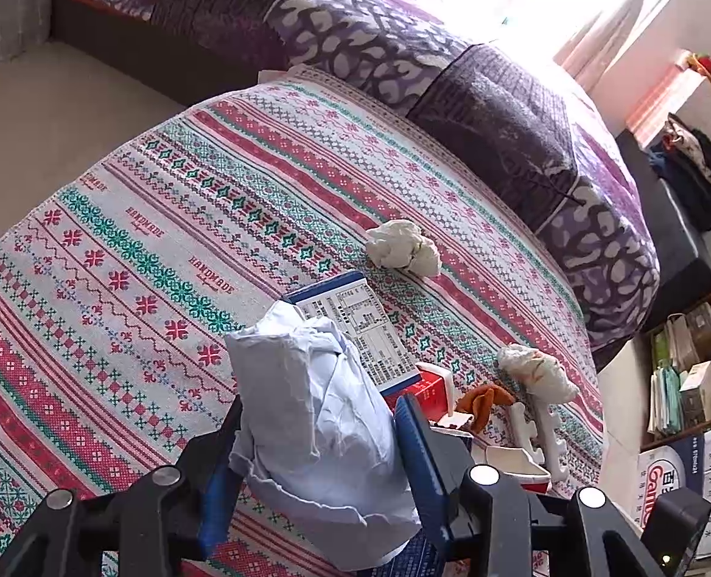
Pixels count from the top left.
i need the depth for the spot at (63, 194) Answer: 22.7 cm.
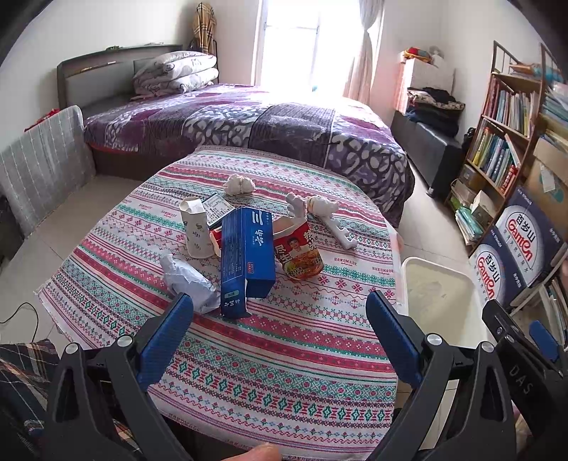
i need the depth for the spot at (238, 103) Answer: 88.8 cm.
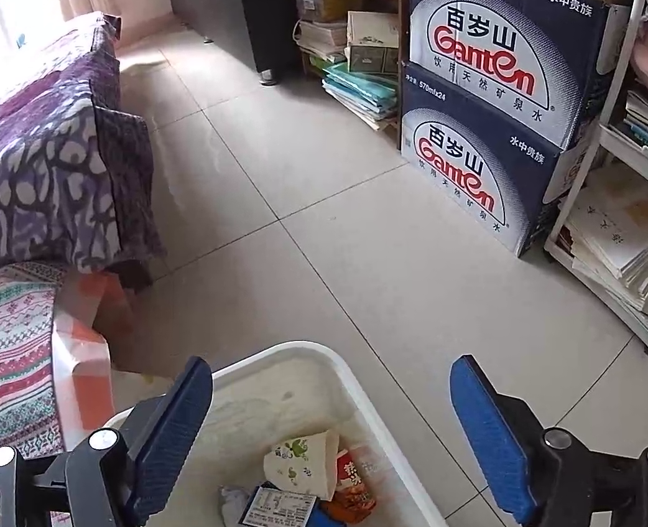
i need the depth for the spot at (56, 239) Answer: 44.0 cm.
